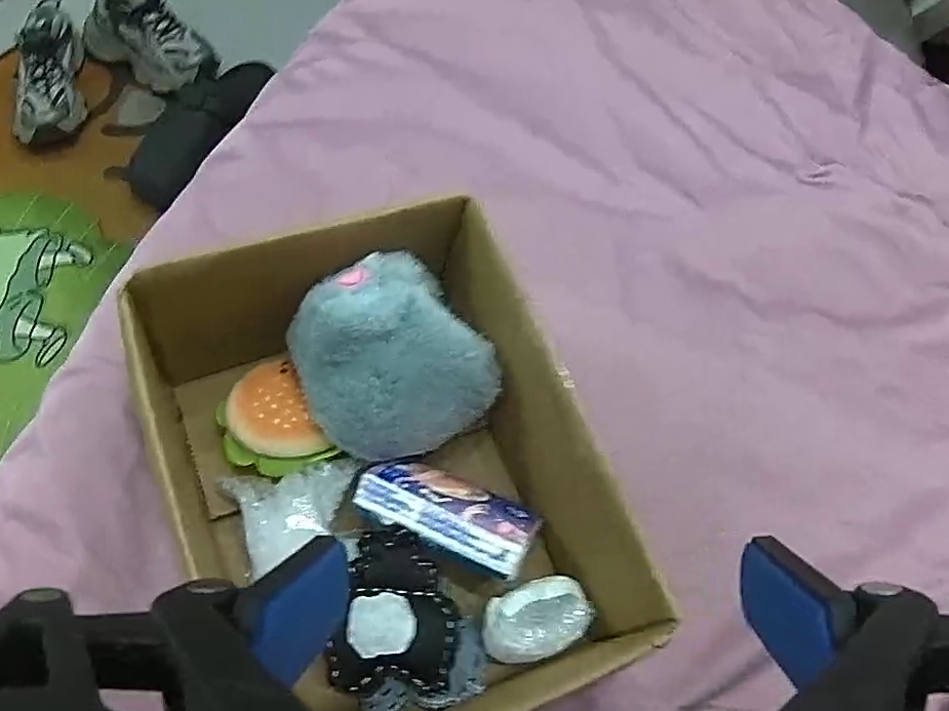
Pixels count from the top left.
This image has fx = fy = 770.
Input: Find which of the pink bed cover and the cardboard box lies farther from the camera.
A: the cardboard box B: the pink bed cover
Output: B
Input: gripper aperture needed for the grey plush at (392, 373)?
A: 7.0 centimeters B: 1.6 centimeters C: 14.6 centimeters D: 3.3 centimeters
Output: A
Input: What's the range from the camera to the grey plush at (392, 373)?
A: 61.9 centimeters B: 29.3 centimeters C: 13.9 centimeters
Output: B
